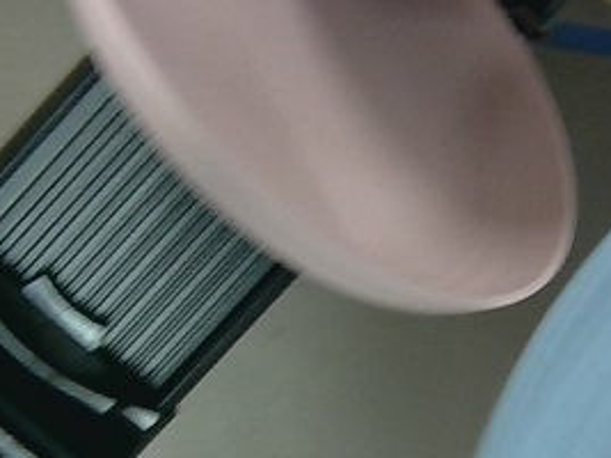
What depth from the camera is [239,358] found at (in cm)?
43.2

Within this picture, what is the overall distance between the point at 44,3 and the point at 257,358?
0.512 feet

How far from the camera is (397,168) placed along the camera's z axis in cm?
36.8

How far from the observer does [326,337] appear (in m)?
0.434

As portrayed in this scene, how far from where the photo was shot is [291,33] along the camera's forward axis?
1.221 feet

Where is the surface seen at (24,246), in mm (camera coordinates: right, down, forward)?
(-102, 7, 395)

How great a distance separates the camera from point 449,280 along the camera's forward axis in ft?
1.092

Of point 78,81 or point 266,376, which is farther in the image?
point 266,376

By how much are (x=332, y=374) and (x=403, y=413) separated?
3.5 centimetres

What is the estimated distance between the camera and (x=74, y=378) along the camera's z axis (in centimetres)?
40.3

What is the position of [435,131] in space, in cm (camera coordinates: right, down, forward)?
(4.7, -3.4, 38.4)

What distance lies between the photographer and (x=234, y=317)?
41.0 centimetres

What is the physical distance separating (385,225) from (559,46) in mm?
125

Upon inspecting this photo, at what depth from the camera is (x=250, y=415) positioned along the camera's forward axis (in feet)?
1.433

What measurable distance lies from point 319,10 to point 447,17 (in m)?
0.050

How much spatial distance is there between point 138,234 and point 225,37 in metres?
0.083

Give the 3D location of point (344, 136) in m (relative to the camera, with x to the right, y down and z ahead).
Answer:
(0.013, -0.031, 0.365)

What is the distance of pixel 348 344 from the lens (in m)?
0.436

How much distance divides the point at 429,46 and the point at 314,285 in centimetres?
10.4
